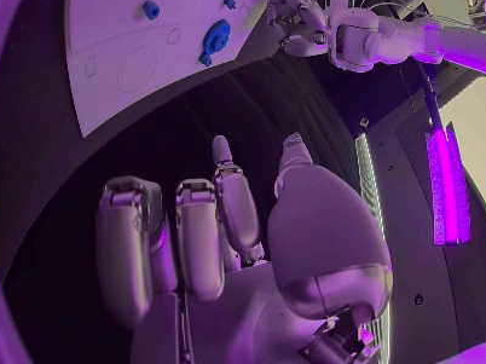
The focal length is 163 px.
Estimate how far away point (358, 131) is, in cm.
267.0
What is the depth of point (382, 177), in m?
1.730
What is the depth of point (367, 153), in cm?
223.1
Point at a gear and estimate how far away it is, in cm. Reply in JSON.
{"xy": [215, 37], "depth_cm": 24.4}
